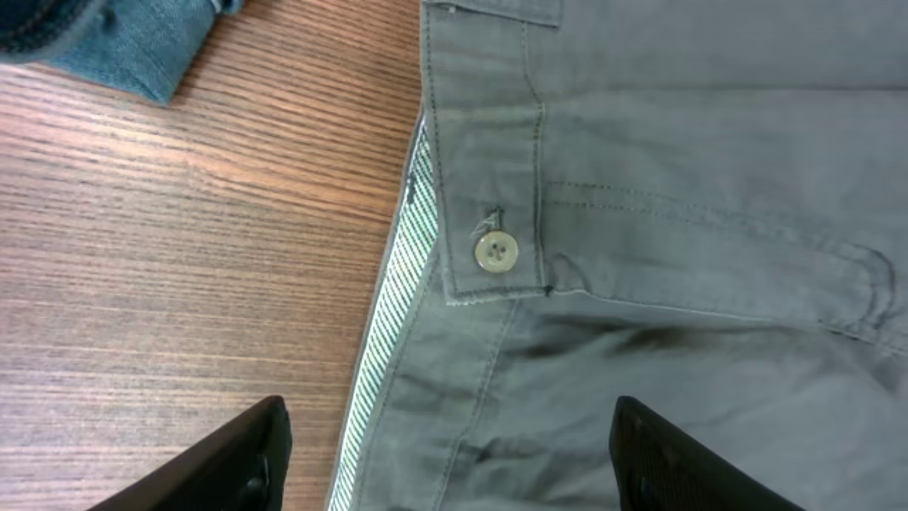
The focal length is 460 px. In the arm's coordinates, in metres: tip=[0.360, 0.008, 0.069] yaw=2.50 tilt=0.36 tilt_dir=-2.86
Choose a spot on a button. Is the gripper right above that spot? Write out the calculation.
Button: pixel (497, 247)
Spot straight below the gripper: (407, 312)
Error right in the picture ≈ 0.032 m
Error up in the picture ≈ 0.025 m
Picture right, in the arm's axes = (cos(yaw), sin(yaw)) = (cos(2.50), sin(2.50)) = (-0.801, 0.598)
Picture up, in the arm's axes = (-sin(yaw), cos(yaw)) = (-0.598, -0.801)
Move = error right * picture right + error up * picture up = 0.032 * (-0.801, 0.598) + 0.025 * (-0.598, -0.801) = (-0.041, -0.001) m
New position = tip + move = (0.360, 0.008) + (-0.041, -0.001) = (0.319, 0.007) m
Distance to move = sqrt((-0.041)^2 + (-0.001)^2) = 0.041 m
Lined up (within 0.02 m)? 0.041 >= 0.02, so no
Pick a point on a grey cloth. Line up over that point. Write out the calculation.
Grey cloth: pixel (667, 135)
Spot straight below the gripper: (407, 312)
Error right in the picture ≈ 0.103 m
Error up in the picture ≈ 0.067 m
Picture right, in the arm's axes = (cos(yaw), sin(yaw)) = (cos(2.50), sin(2.50)) = (-0.801, 0.598)
Picture up, in the arm's axes = (-sin(yaw), cos(yaw)) = (-0.598, -0.801)
Move = error right * picture right + error up * picture up = 0.103 * (-0.801, 0.598) + 0.067 * (-0.598, -0.801) = (-0.123, 0.008) m
New position = tip + move = (0.360, 0.008) + (-0.123, 0.008) = (0.237, 0.016) m
Distance to move = sqrt((-0.123)^2 + 0.008^2) = 0.123 m
Lined up before moving (within 0.02 m)? 0.123 >= 0.02, so no
